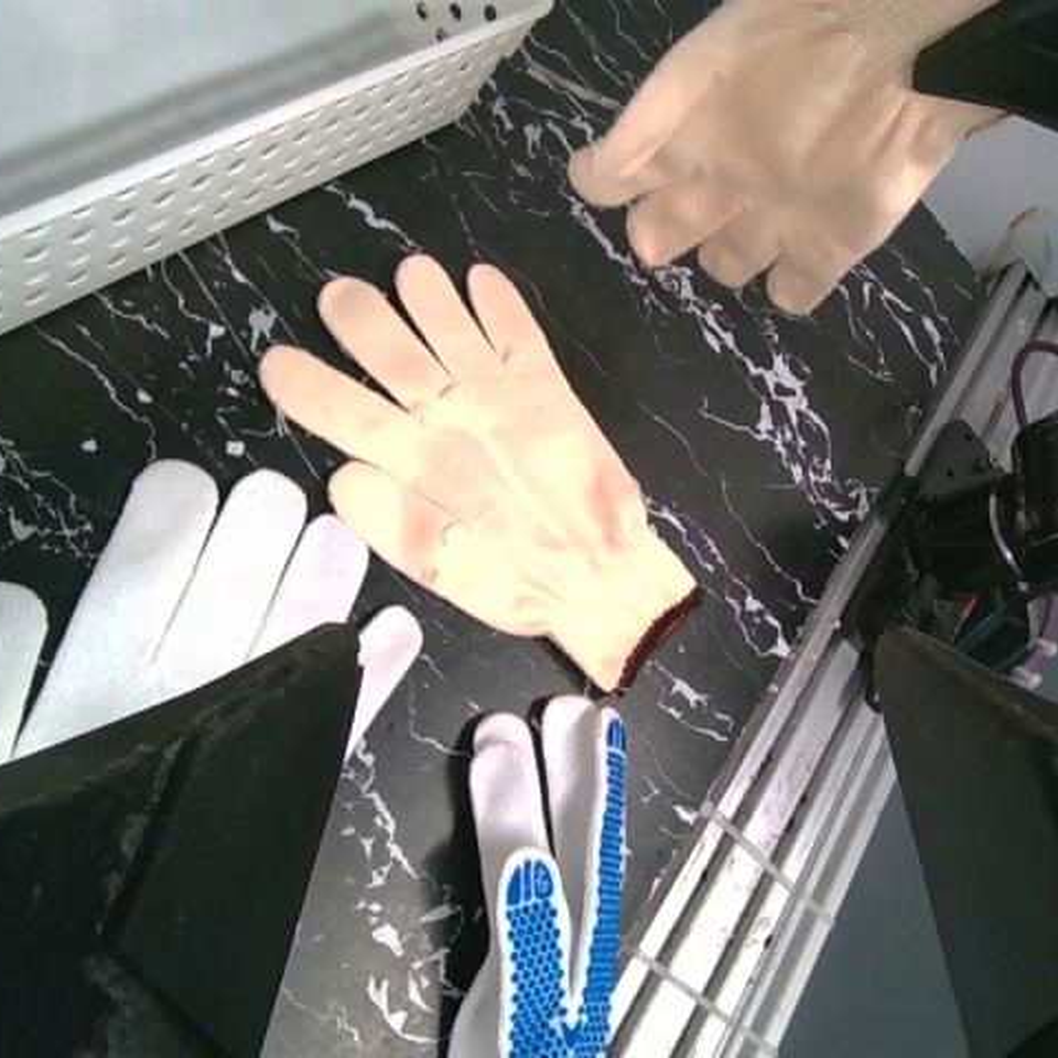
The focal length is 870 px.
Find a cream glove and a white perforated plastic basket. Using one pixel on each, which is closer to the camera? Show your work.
Cream glove: at (488, 486), depth ≈ 37.5 cm
White perforated plastic basket: at (36, 258), depth ≈ 26.6 cm
Depths: 26.6 < 37.5
Closer: white perforated plastic basket
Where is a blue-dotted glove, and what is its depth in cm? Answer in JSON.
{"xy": [541, 992], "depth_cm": 30.9}
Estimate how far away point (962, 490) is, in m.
0.502
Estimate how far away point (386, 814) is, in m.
0.330
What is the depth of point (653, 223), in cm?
35.5
